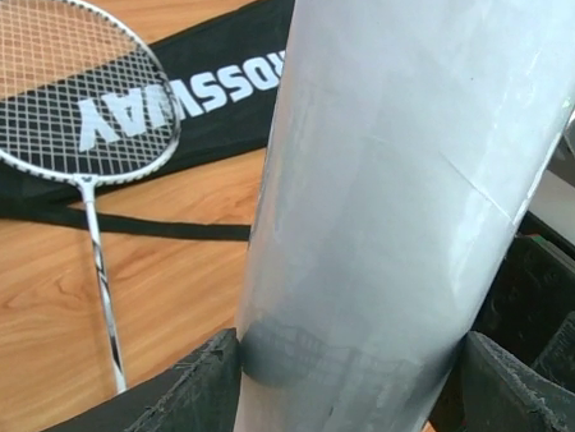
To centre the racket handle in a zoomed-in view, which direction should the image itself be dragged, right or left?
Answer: right
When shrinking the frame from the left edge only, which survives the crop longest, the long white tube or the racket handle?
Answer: the long white tube
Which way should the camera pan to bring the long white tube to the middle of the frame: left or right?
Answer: right
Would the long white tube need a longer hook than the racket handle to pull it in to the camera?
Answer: no
